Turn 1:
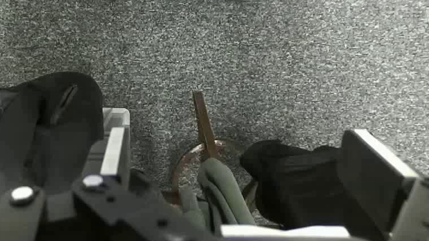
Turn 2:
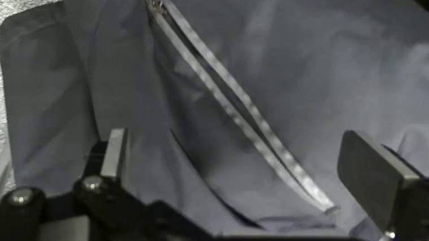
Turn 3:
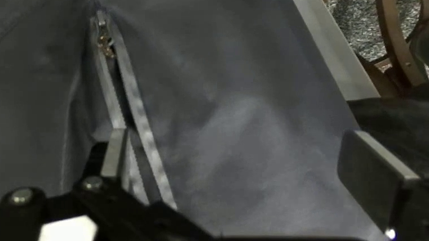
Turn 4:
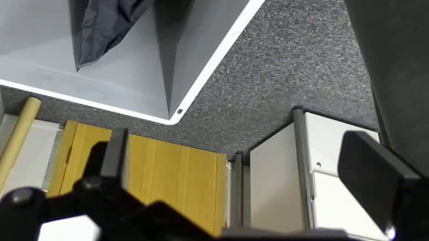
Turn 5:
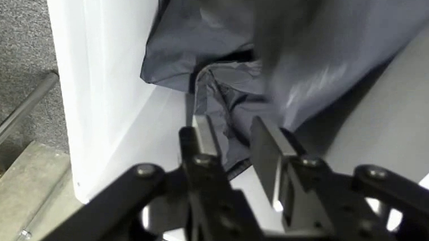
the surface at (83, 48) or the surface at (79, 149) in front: the surface at (83, 48)
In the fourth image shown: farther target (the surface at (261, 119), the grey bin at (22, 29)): the surface at (261, 119)
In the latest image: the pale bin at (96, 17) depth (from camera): 43 centimeters
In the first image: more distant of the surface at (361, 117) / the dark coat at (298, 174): the surface at (361, 117)
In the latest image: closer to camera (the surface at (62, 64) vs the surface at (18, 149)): the surface at (62, 64)
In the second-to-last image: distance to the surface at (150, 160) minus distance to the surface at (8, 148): 44 centimeters
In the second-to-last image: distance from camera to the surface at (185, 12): 76 centimeters
